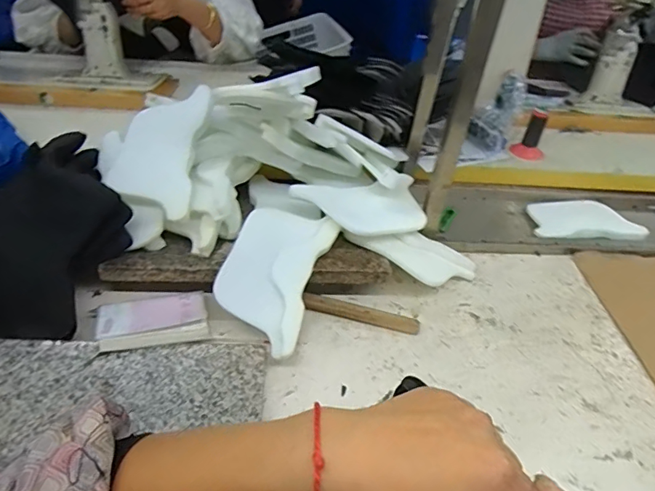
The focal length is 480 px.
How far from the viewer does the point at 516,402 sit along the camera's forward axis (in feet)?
1.937

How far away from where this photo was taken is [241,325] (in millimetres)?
651

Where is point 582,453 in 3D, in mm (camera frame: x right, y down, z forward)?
(290, 238, 545)

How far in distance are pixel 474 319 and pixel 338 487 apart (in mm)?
510

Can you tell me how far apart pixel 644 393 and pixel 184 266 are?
0.625 meters

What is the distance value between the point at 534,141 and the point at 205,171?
25.87 inches

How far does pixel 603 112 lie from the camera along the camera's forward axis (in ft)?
3.762

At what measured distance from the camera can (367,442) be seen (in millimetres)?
236

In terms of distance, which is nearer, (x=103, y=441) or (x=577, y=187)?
(x=103, y=441)

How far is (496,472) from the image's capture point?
0.753 feet

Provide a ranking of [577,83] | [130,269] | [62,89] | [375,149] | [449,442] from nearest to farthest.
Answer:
[449,442] → [130,269] → [375,149] → [62,89] → [577,83]

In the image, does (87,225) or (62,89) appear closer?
(87,225)

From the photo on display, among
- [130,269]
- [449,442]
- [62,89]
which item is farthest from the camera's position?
[62,89]

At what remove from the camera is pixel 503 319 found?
0.695 m

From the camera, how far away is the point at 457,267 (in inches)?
28.85

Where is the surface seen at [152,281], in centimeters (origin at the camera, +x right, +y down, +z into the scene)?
(-23.5, 4.8, 64.1)

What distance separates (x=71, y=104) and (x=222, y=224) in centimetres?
52.1

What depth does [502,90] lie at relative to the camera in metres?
0.992

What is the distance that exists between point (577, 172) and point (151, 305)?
2.744 ft

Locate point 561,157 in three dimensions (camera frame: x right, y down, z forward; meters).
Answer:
(0.481, -0.181, 0.981)

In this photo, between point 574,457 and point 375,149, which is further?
point 375,149

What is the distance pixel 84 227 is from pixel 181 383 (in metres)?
0.235

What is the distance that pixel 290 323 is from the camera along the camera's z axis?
594 millimetres
